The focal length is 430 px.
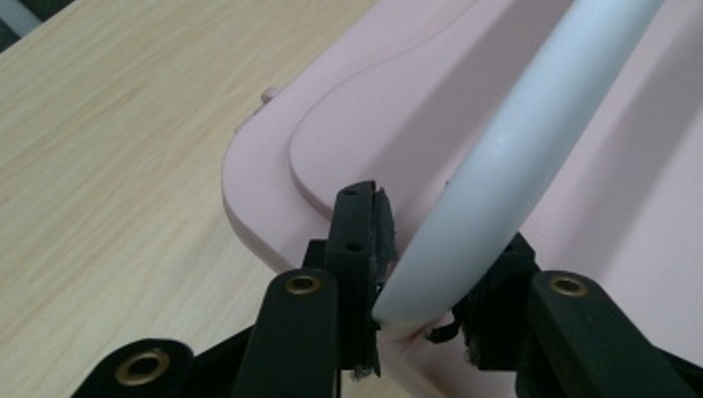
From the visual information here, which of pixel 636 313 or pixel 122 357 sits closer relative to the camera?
pixel 122 357

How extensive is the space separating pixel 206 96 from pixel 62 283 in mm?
156

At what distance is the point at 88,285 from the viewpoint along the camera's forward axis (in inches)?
10.98

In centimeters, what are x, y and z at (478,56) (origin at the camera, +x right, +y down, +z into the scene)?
(4.5, -5.0, 15.0)

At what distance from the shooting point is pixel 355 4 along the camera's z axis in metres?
0.351

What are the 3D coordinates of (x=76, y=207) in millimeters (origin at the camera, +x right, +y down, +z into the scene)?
(-184, 6, 299)

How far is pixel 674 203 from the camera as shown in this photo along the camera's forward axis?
11.5 cm

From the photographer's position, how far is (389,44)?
0.165 meters

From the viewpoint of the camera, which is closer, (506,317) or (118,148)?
(506,317)

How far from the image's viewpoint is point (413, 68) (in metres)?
0.150

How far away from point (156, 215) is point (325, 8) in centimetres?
20.6

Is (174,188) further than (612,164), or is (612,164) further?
(174,188)

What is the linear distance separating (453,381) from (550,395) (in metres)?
0.031

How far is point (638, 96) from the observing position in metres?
0.138

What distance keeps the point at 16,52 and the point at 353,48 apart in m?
0.331

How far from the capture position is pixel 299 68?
33.0cm

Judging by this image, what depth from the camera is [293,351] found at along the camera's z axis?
57 mm
